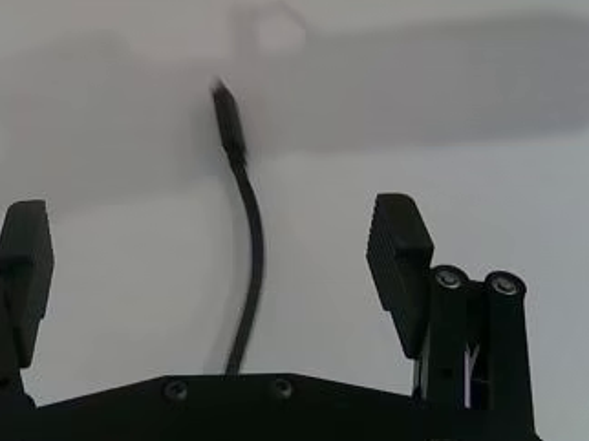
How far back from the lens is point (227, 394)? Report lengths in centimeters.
Estimated at 11.9 cm.
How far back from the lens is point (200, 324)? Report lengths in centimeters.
Estimated at 30.7 cm.
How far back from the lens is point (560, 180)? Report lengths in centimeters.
Estimated at 34.9 cm.
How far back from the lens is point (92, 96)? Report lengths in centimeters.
Estimated at 38.9 cm.
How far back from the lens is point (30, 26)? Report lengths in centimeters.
Estimated at 41.9 cm.
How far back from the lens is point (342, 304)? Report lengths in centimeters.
Estimated at 31.8 cm.
